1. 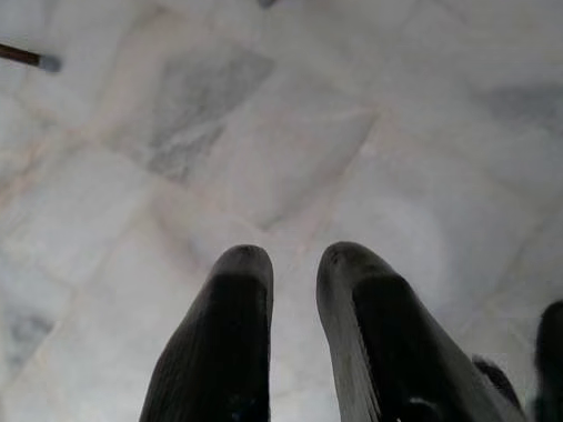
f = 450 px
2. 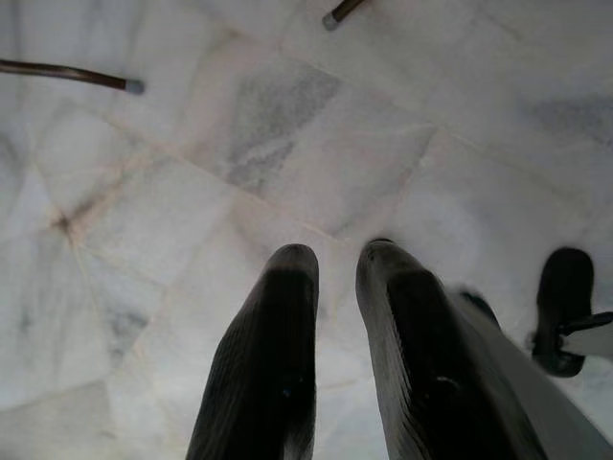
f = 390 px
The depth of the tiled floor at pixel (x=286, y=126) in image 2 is 70.1 centimeters.
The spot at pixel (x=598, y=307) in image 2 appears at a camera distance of 60.6 centimeters.
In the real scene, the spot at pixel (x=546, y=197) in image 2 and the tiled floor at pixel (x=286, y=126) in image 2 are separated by 45.5 centimeters, point to point.
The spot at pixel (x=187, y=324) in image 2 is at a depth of 73.4 centimeters.
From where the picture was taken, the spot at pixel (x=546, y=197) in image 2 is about 62.4 centimeters away.
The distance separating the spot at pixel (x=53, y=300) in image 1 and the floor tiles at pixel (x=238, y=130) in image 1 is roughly 43.2 centimeters.
